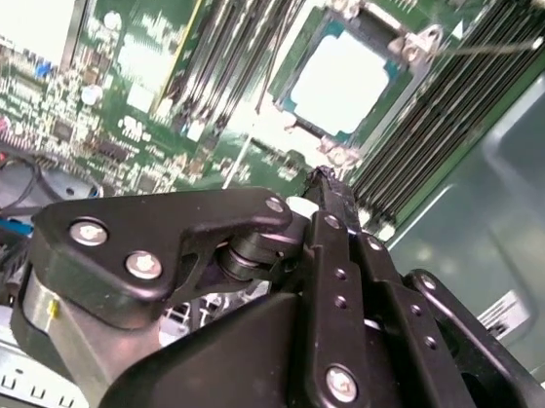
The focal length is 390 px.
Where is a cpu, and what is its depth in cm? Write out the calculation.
Location: (340, 81)
Opposite edges: (314, 123), (365, 46)
Size in pixels = √((365 - 314)² + (123 - 46)²) = 92 px
Actual size ≈ 4.9 cm
Distance from the camera = focal length × actual size / size in pixels = 390 × 4.9 / 92 = 20.8 cm
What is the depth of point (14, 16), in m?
0.198
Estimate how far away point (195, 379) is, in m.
0.062
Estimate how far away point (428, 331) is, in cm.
9.2
